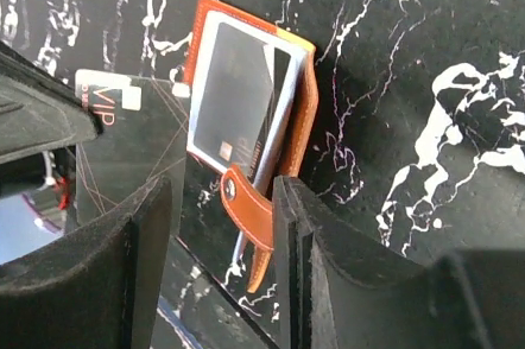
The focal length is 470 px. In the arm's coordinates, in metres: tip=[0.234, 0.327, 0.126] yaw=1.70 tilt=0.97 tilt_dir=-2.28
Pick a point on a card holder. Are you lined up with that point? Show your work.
Card holder: at (250, 209)
Spot straight below the gripper: (380, 131)
Offset right in the image ≈ -0.014 m
Offset up in the image ≈ -0.021 m
Image right, in the arm's axes = (cos(yaw), sin(yaw)) = (cos(1.70), sin(1.70)) = (-0.129, 0.992)
Image up, in the arm's axes = (-sin(yaw), cos(yaw)) = (-0.992, -0.129)
Move = offset right × image right + offset up × image up = -0.014 × (-0.129, 0.992) + (-0.021) × (-0.992, -0.129) = (0.023, -0.011) m
New position = tip + move = (0.234, 0.327) + (0.023, -0.011) = (0.257, 0.316) m
Length of the move = √(0.023² + (-0.011)²) = 0.025 m
Lined up (within 0.02 m)? 0.025 ≥ 0.02, so no
